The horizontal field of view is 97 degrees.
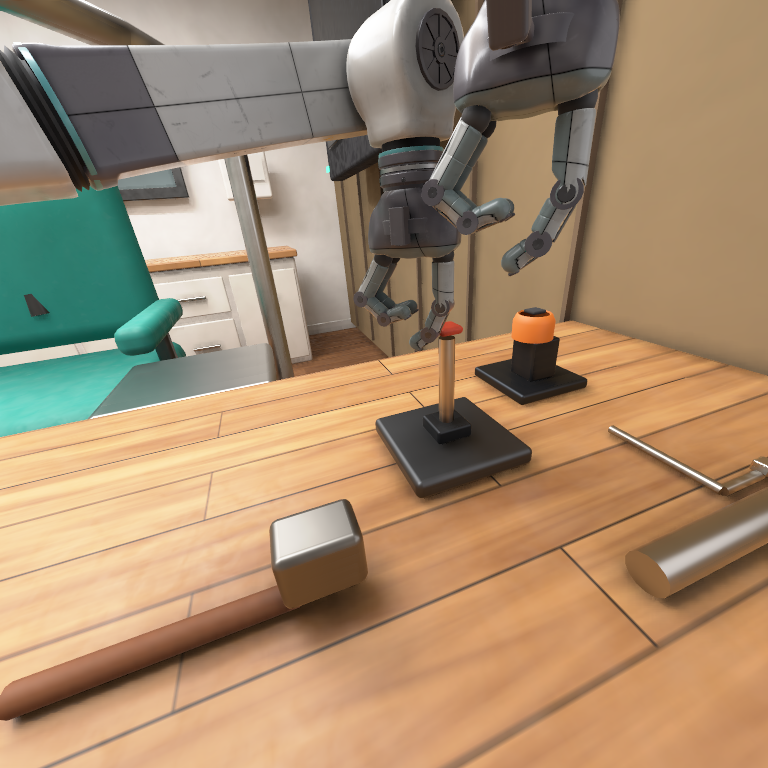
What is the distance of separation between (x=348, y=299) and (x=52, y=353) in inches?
91.47

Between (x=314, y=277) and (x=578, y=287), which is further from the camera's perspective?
(x=314, y=277)

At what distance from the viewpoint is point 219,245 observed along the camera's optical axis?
3.147 meters

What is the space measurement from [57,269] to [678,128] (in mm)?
1742

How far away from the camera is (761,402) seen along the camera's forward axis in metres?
0.512

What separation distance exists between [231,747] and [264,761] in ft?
0.080

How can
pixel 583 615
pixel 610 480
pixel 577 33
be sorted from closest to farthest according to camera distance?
pixel 577 33
pixel 583 615
pixel 610 480

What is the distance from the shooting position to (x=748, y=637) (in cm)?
24.6

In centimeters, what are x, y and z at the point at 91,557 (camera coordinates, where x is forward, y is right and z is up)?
(35.3, -30.5, -18.1)

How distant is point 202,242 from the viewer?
309.4 centimetres

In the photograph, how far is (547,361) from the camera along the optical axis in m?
0.578

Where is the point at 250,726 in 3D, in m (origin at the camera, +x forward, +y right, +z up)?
(0.223, -0.088, -0.226)

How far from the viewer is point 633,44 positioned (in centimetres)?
66.5

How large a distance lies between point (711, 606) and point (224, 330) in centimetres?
282.5

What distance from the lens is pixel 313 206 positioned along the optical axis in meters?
3.281

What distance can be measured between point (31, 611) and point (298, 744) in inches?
11.05

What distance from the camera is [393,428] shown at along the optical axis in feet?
1.578

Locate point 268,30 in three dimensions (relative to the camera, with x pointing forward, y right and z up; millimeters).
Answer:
(2692, -919, 2813)

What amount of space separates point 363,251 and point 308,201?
117.2 centimetres

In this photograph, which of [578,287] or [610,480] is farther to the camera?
[578,287]

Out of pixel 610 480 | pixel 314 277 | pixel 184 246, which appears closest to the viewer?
pixel 610 480

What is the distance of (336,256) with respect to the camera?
11.586 feet

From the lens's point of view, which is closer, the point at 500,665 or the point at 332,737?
the point at 332,737
